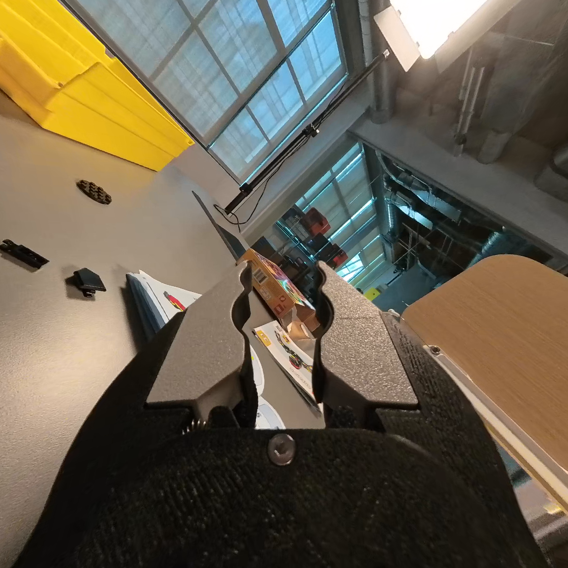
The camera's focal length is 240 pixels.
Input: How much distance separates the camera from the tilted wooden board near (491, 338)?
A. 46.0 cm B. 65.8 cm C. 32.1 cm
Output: C. 32.1 cm
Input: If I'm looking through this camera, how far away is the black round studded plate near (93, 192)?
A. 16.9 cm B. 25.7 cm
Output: B. 25.7 cm
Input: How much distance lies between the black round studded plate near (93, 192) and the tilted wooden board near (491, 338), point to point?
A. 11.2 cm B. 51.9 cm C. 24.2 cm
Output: B. 51.9 cm
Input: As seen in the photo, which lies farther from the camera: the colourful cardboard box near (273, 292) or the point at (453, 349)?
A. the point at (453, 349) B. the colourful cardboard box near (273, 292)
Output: B. the colourful cardboard box near (273, 292)
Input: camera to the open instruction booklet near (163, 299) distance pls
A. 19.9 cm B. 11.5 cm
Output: A. 19.9 cm
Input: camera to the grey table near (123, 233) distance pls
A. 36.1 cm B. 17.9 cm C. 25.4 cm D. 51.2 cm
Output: C. 25.4 cm
